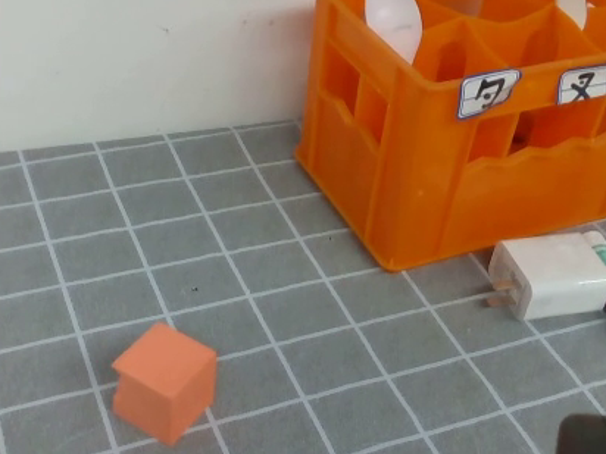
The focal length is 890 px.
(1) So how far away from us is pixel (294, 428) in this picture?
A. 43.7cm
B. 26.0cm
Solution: A
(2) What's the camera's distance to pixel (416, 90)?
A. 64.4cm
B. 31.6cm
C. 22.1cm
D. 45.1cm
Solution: D
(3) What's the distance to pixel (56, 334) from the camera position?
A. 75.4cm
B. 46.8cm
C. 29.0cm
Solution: B
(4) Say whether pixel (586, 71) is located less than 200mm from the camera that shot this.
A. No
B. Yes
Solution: A
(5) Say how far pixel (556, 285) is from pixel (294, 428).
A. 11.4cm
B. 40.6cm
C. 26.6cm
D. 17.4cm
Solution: D
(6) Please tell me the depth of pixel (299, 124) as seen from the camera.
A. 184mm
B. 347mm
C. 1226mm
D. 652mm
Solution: D
